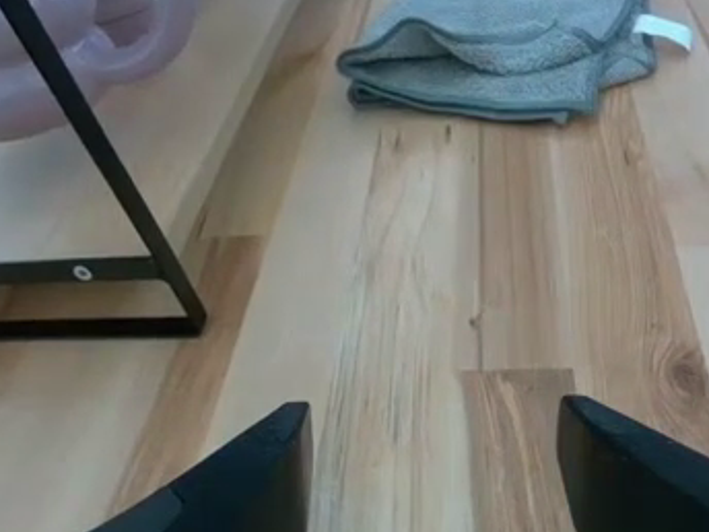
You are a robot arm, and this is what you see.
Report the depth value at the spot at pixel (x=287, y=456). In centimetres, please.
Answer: 8.4
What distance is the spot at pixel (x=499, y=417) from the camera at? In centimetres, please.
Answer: 22.5
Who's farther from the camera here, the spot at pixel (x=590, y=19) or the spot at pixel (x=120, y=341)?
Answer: spot at pixel (x=590, y=19)
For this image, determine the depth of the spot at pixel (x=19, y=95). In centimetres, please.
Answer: 26.4
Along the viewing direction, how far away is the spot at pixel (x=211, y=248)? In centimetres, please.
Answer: 32.5
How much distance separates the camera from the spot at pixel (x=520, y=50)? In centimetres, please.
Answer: 36.8
